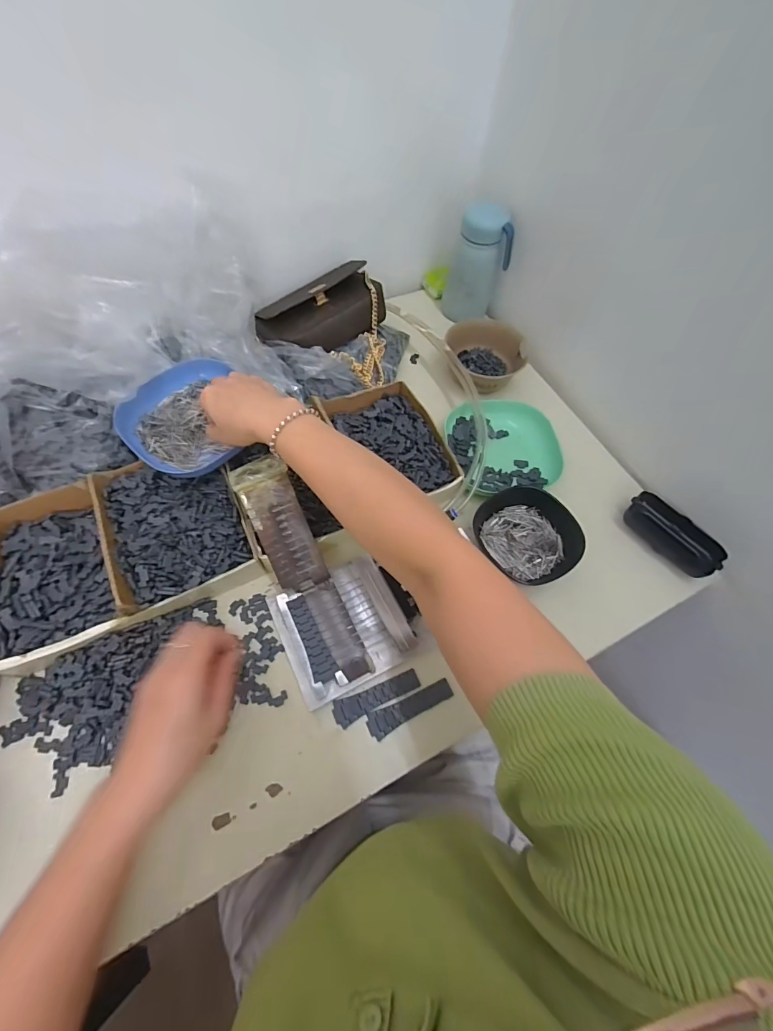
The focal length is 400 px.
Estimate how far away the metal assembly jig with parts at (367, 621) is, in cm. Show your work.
Edges: (287, 659), (403, 612)
Real span ≈ 12.5 cm
Span in pixels = √((403 - 287)² + (659 - 612)²) = 125 px
Distance = focal length × real span / span in pixels = 400 × 12.5 / 125 = 40.0 cm
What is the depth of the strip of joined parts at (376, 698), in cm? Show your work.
Edges: (333, 718), (417, 676)
Real span ≈ 9.0 cm
Span in pixels = √((417 - 333)² + (718 - 676)²) = 94 px
Distance = focal length × real span / span in pixels = 400 × 9.0 / 94 = 38.3 cm
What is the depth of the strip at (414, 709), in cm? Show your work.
Edges: (368, 731), (448, 682)
Real span ≈ 8.9 cm
Span in pixels = √((448 - 368)² + (731 - 682)²) = 94 px
Distance = focal length × real span / span in pixels = 400 × 8.9 / 94 = 37.9 cm
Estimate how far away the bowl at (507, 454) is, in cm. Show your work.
Edges: (450, 448), (561, 448)
Real span ≈ 14.0 cm
Span in pixels = 561 - 450 = 111 px
Distance = focal length × real span / span in pixels = 400 × 14.0 / 111 = 50.5 cm
